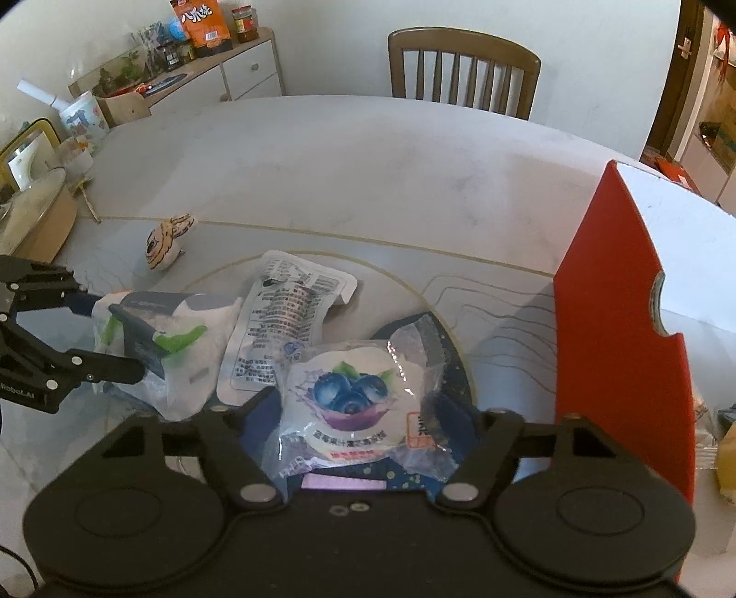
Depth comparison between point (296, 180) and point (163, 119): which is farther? The more distant is point (163, 119).
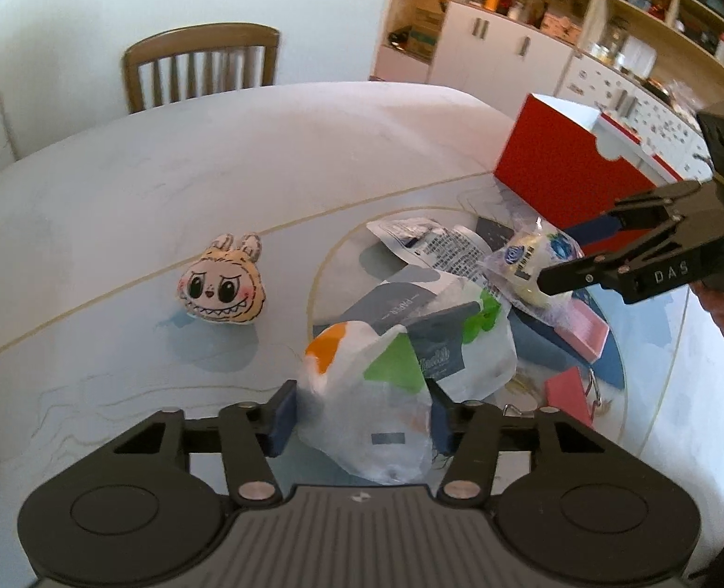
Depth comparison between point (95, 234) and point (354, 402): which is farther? The more distant is point (95, 234).
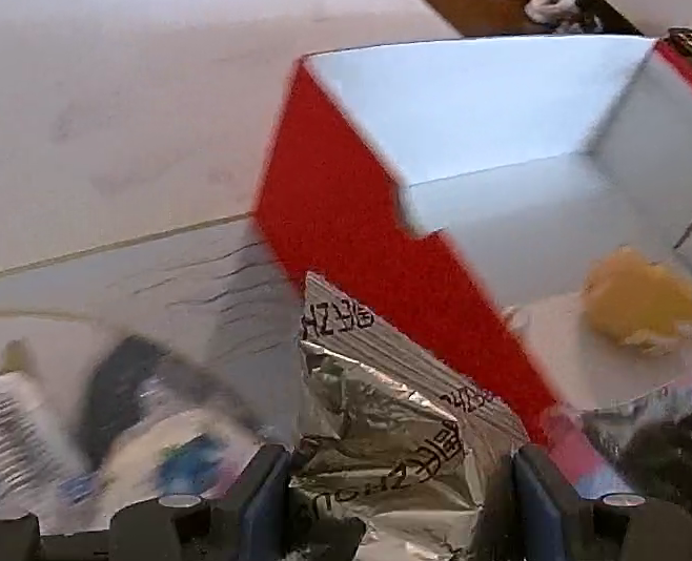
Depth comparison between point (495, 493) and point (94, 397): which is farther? The more distant is point (94, 397).
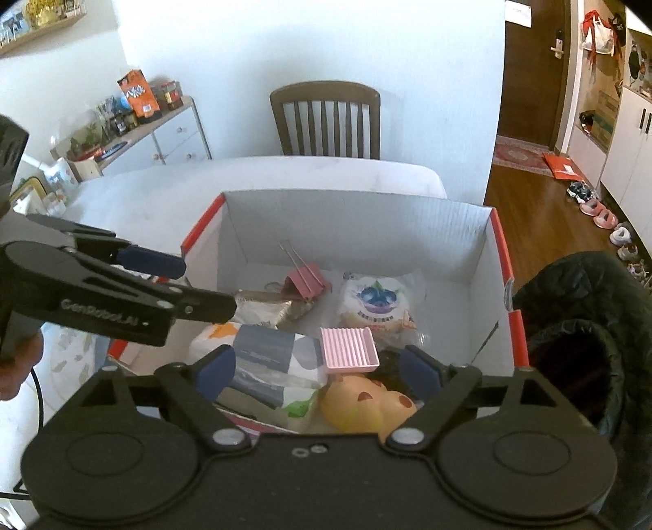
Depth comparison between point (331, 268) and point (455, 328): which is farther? The more distant is point (331, 268).
